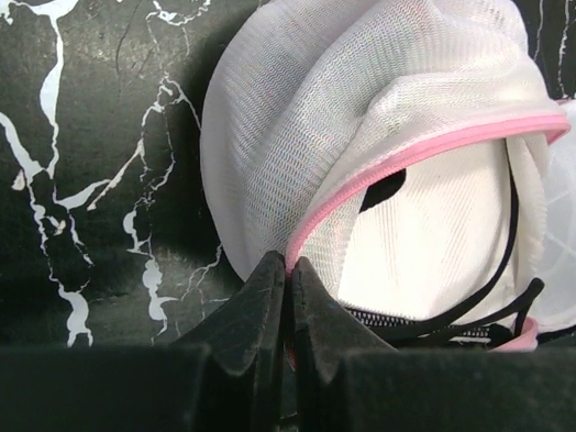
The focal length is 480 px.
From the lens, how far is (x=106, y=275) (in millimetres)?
205

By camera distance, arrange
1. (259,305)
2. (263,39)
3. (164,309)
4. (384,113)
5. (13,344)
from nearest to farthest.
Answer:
(259,305), (384,113), (263,39), (13,344), (164,309)

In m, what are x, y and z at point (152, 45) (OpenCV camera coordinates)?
(-0.057, -0.072, 0.199)

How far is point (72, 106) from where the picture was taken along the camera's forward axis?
7.44 inches

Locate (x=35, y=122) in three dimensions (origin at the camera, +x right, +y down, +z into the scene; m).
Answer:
(-0.098, -0.036, 0.184)

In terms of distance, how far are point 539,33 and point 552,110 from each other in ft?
0.619

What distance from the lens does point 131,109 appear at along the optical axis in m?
0.199

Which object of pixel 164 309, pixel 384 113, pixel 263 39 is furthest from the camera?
pixel 164 309

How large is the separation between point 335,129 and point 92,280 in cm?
12.6

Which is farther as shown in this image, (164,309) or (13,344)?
(164,309)

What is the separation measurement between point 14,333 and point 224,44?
150 millimetres

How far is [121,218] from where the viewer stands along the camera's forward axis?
0.204m

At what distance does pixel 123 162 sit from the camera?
0.201 meters

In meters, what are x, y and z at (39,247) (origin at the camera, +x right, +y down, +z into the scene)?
(-0.100, 0.013, 0.192)

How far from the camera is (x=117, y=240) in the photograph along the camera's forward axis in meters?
0.205

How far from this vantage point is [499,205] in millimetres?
200

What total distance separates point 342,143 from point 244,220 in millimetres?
42

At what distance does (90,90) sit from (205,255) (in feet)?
0.284

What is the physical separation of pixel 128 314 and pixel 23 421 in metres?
0.191

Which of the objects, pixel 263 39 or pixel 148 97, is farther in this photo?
pixel 148 97

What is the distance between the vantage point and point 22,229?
0.188m

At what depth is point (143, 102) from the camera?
0.659ft

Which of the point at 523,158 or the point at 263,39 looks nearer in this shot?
the point at 263,39
